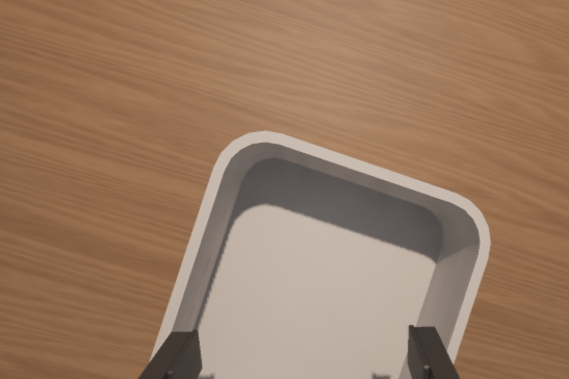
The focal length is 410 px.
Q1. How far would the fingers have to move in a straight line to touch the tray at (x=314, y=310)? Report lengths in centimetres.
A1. About 5.8cm from the tray at (x=314, y=310).

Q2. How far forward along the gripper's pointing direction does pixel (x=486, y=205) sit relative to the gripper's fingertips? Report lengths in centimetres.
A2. That'd be 7.6cm.

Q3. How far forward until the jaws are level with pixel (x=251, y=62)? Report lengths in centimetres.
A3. About 8.6cm along the axis.

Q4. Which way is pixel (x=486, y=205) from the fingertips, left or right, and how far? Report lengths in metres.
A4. Looks like 0.085m right.

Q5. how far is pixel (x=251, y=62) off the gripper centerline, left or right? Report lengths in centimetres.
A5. Should be 2.8cm left.

